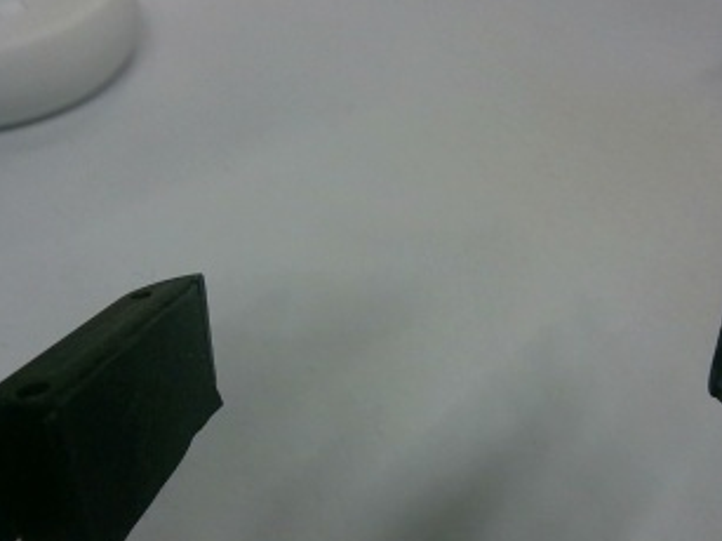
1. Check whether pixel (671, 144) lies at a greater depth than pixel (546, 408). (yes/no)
Yes
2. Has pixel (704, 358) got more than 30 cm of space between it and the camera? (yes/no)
No
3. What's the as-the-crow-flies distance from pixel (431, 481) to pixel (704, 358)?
10.8 cm
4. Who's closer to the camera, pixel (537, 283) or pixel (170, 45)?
Pixel (537, 283)
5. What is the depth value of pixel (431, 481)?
13.2 cm
